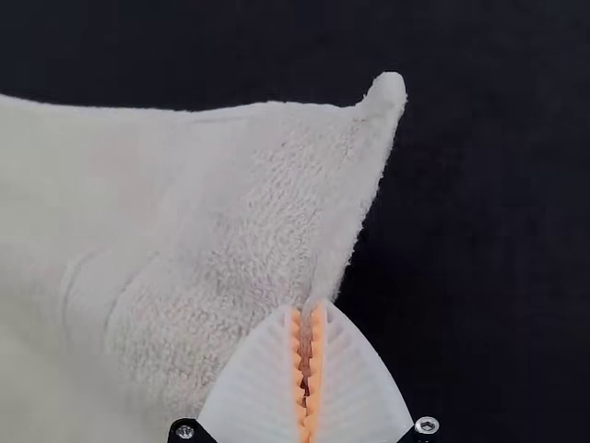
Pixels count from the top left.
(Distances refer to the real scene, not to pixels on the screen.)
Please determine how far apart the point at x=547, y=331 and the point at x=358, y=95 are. 13.5 cm
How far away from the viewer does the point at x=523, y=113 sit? 20.5 cm
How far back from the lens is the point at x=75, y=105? 27.5 cm
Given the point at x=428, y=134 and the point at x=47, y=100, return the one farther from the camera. the point at x=47, y=100
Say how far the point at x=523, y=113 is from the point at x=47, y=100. 28.4 cm
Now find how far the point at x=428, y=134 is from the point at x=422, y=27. 7.5 cm
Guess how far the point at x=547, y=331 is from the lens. 16.1 cm
